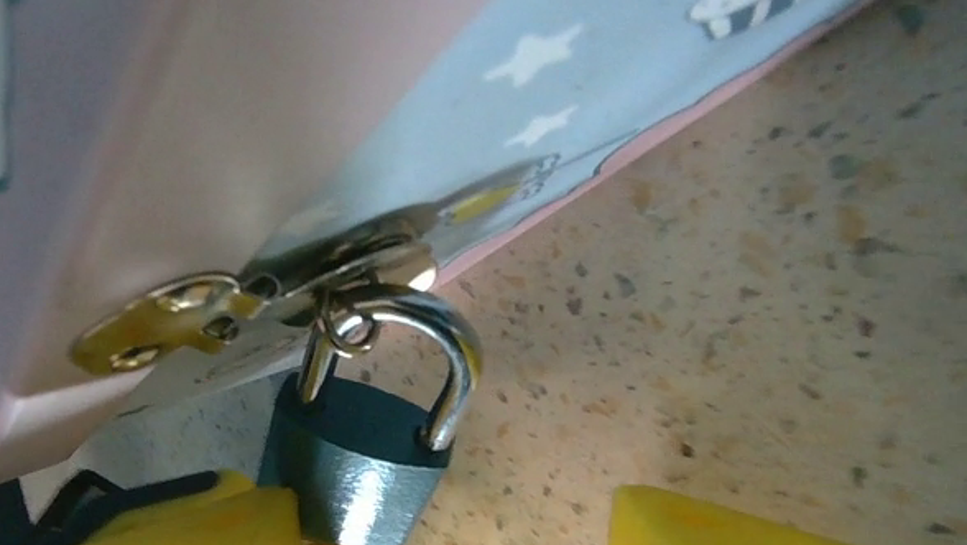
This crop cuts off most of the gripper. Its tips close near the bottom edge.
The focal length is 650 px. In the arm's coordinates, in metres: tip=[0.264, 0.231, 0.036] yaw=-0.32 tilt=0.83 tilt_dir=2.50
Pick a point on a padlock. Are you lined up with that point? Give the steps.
Padlock: at (359, 450)
Spot straight below the gripper: (563, 455)
Offset right in the picture ≈ -0.007 m
Offset up in the picture ≈ 0.012 m
Picture right, in the arm's axes = (cos(yaw), sin(yaw)) = (cos(-0.32), sin(-0.32)) = (0.949, -0.315)
Picture up, in the arm's axes = (-sin(yaw), cos(yaw)) = (0.315, 0.949)
Move = offset right × picture right + offset up × picture up = -0.007 × (0.949, -0.315) + 0.012 × (0.315, 0.949) = (-0.003, 0.014) m
Target = tip + move = (0.264, 0.231) + (-0.003, 0.014) = (0.261, 0.245) m
Length of the move = √((-0.003)² + 0.014²) = 0.014 m
Lined up (within 0.02 m)? 0.014 < 0.02, so yes
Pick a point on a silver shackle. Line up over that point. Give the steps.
Silver shackle: at (434, 433)
Spot straight below the gripper: (563, 455)
Offset right in the picture ≈ -0.002 m
Offset up in the picture ≈ 0.014 m
Picture right, in the arm's axes = (cos(yaw), sin(yaw)) = (cos(-0.32), sin(-0.32)) = (0.949, -0.315)
Picture up, in the arm's axes = (-sin(yaw), cos(yaw)) = (0.315, 0.949)
Move = offset right × picture right + offset up × picture up = -0.002 × (0.949, -0.315) + 0.014 × (0.315, 0.949) = (0.003, 0.014) m
Target = tip + move = (0.264, 0.231) + (0.003, 0.014) = (0.267, 0.245) m
Length of the move = √(0.003² + 0.014²) = 0.014 m
Lined up to begin with (within 0.02 m)? 0.014 < 0.02, so yes
